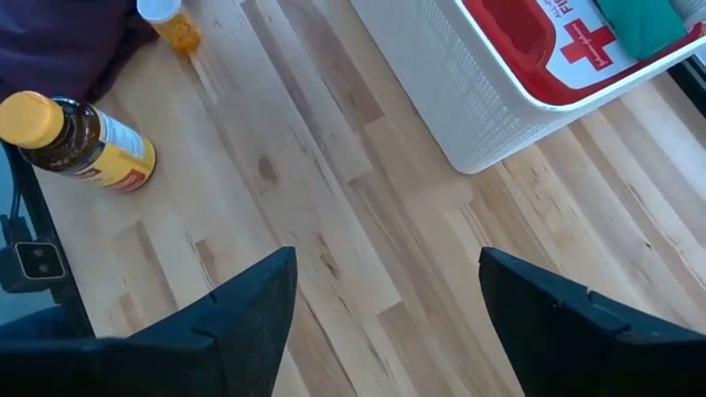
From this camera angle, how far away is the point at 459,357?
37.5 cm

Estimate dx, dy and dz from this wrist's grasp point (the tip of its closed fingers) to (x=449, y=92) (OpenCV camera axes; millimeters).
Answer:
(64, -107, 192)

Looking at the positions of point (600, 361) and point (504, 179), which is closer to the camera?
point (600, 361)

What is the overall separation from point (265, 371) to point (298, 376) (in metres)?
0.336

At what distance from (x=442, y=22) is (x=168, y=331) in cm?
24.8

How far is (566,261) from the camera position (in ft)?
1.277

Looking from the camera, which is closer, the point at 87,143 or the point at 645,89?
the point at 87,143

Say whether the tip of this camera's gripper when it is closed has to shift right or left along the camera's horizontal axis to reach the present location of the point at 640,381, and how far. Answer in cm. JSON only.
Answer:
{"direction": "right", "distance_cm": 3.1}

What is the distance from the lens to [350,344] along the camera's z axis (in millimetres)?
382

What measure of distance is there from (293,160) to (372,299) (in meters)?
0.184

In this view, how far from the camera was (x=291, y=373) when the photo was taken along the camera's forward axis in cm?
37.9

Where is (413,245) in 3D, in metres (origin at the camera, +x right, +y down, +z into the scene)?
(0.058, 0.054, 0.401)

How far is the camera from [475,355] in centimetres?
37.5

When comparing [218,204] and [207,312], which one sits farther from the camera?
[218,204]

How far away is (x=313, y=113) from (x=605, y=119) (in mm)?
344

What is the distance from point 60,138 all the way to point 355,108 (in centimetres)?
29.2

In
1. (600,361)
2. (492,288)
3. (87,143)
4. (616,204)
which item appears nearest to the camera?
(600,361)

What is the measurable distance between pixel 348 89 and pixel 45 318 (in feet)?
1.377

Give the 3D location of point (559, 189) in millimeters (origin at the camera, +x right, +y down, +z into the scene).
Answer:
(225, -9, 404)

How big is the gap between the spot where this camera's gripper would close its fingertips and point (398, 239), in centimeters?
29.7

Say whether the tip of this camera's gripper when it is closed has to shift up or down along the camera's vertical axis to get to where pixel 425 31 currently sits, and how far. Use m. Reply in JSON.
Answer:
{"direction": "up", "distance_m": 0.150}

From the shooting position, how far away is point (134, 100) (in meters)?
0.452

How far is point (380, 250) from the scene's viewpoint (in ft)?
1.316

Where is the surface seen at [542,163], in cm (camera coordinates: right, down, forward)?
(20.8, -3.8, 41.0)

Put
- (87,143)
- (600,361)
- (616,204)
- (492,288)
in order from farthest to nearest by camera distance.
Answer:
(616,204) > (87,143) > (492,288) > (600,361)

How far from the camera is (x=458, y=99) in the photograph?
0.292 meters

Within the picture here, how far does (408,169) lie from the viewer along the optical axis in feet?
1.372
